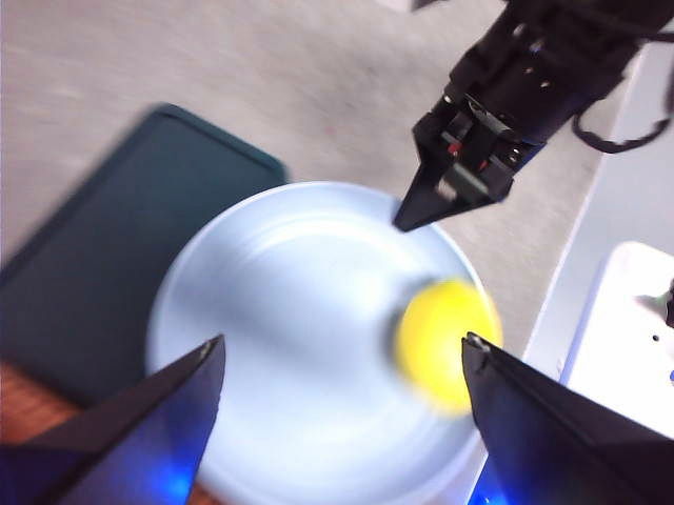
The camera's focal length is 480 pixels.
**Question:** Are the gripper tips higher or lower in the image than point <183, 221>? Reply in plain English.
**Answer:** In the image, the gripper tips appear lower than point <183, 221>.

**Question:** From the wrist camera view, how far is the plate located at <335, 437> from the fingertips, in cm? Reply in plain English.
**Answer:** The separation between the fingertips and the plate located at <335, 437> measures 19.0 cm.

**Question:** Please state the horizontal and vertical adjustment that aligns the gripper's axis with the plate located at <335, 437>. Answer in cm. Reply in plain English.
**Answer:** The sideways and vertical offset from the gripper's axis to the plate located at <335, 437> is 0.6 cm left and 14.2 cm down.

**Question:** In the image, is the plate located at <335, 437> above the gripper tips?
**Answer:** No.

